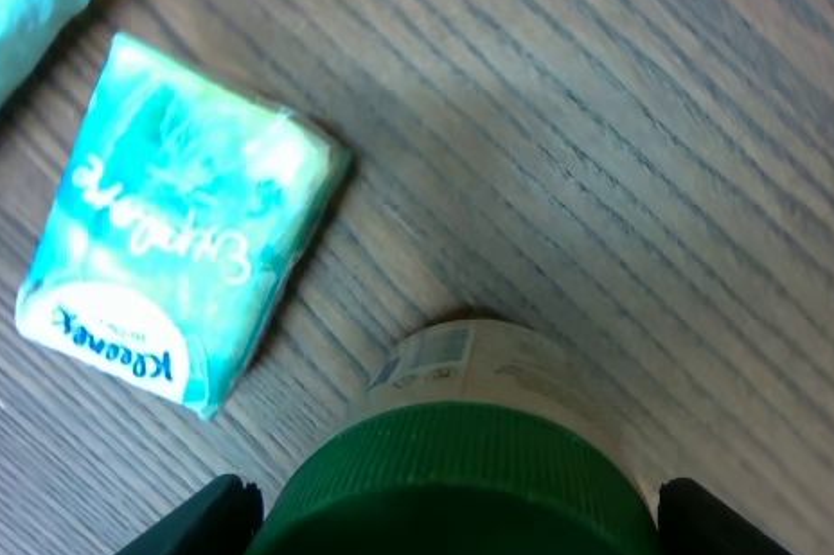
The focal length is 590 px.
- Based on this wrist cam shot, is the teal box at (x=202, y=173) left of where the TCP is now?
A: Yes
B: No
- A
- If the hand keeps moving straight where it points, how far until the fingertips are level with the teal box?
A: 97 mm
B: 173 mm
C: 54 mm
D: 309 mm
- C
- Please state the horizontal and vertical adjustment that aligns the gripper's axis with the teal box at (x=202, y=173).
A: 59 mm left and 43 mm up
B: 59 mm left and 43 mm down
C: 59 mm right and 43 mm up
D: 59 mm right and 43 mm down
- A
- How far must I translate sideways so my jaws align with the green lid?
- 1 mm left
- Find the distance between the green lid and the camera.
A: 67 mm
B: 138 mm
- A
